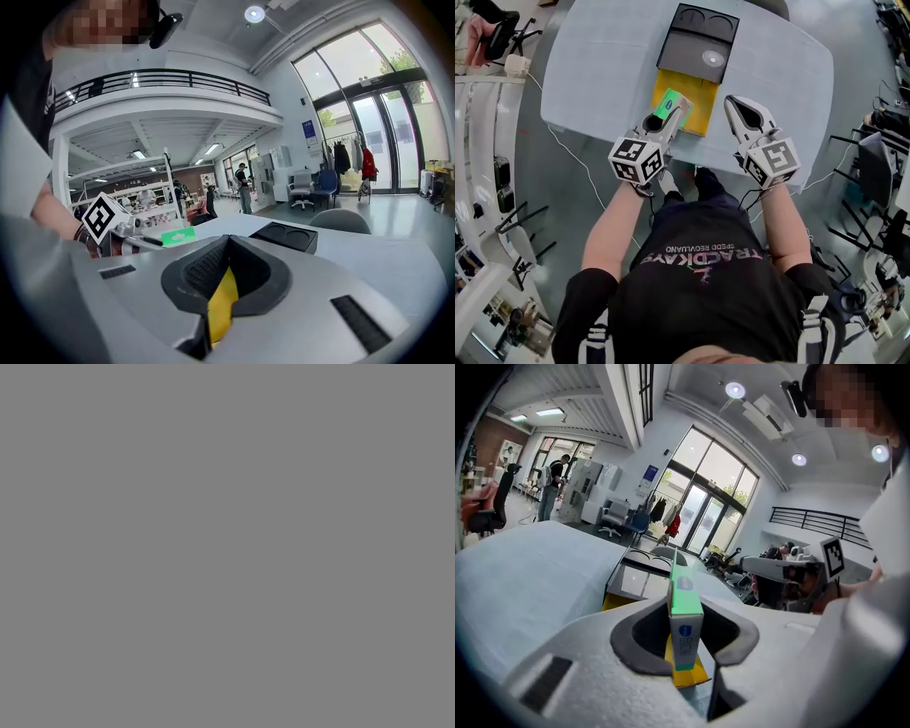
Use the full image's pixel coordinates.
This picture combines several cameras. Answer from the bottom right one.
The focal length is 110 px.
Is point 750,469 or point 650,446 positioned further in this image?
point 750,469

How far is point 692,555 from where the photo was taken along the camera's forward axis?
4.175 m

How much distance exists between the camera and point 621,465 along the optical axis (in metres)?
2.528

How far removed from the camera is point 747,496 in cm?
401.1

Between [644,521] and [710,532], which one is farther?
[710,532]

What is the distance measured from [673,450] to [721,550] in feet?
13.048

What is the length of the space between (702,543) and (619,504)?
3.160 meters

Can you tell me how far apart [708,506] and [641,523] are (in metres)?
2.481

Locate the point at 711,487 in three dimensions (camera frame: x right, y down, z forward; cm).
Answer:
(108.8, -200.2, 357.3)

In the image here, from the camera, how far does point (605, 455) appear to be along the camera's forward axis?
228.7 cm

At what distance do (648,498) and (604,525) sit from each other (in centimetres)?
148.4

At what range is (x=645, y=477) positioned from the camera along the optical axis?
2.813m

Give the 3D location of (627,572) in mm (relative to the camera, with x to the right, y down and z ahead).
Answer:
(-165, 90, 296)

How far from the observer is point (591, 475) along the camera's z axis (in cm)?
203.8

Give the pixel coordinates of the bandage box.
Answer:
[684,609]

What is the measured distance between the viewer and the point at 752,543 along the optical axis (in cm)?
428.6

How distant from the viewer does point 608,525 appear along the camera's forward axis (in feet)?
8.464

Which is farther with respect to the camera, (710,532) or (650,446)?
(710,532)
